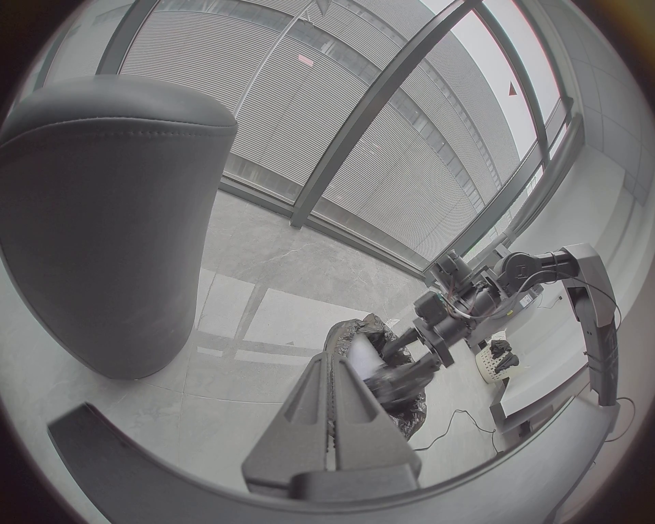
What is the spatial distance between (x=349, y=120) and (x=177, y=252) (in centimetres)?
95.0

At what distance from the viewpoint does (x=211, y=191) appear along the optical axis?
151 millimetres

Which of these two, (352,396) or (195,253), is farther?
(195,253)

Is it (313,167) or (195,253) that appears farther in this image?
(313,167)

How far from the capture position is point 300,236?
968 mm

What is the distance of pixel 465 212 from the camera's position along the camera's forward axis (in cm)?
131.0

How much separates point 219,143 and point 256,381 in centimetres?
46.7

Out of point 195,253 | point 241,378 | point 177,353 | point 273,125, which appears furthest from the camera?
point 273,125

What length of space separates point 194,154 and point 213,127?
29 mm

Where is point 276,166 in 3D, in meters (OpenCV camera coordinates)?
(-0.285, -0.537, 0.896)

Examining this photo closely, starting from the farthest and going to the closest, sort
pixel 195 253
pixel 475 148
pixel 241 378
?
1. pixel 475 148
2. pixel 241 378
3. pixel 195 253

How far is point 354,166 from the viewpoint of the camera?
943 millimetres

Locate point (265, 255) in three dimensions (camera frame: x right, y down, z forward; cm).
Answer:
(-25.5, -3.0, 70.5)

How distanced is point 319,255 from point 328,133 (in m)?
0.66

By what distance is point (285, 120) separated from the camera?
72.9cm

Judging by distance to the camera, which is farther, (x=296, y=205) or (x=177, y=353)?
(x=296, y=205)

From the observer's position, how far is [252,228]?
78.5 centimetres

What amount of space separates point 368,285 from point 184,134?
1015mm

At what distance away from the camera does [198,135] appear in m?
0.09

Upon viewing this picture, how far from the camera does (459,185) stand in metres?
1.11

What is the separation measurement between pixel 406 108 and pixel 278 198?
2.988 feet

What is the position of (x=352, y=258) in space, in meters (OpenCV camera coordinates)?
(0.163, -0.025, 1.140)

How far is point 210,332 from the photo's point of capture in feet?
1.25
